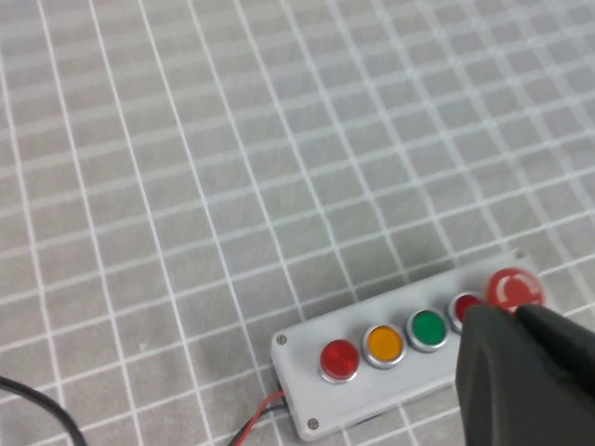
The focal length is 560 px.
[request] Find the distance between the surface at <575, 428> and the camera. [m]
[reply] approx. 0.075 m
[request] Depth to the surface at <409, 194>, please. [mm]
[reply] approx. 523 mm
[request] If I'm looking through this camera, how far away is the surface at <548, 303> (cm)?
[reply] approx. 46.9 cm
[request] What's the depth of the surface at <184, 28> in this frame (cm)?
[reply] approx. 59.9 cm
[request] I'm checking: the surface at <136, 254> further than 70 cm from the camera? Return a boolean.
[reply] false
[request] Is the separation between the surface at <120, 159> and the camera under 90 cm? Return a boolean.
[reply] true
